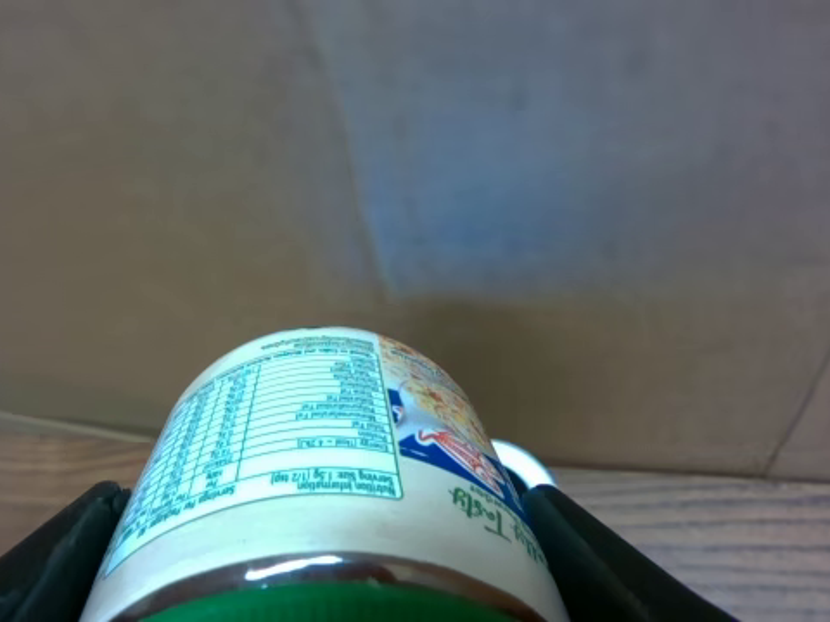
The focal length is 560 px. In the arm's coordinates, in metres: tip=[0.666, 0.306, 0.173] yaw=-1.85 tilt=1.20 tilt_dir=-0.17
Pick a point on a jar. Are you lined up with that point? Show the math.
Jar: pixel (329, 434)
Going straight down, the gripper lands at: (338, 514)
Gap right in the image ≈ 0.006 m
Gap up in the image ≈ 0.001 m
Image right, in the arm's axes = (cos(yaw), sin(yaw)) = (cos(-1.85), sin(-1.85)) = (-0.276, -0.961)
Image up, in the arm's axes = (-sin(yaw), cos(yaw)) = (0.961, -0.276)
Move = gap right × image right + gap up × image up = 0.006 × (-0.276, -0.961) + 0.001 × (0.961, -0.276) = (-0.001, -0.006) m
Target = tip + move = (0.666, 0.306) + (-0.001, -0.006) = (0.665, 0.300) m
Length of the move = √((-0.001)² + (-0.006)²) = 0.006 m
Lined up (within 0.02 m)? 0.006 < 0.02, so yes
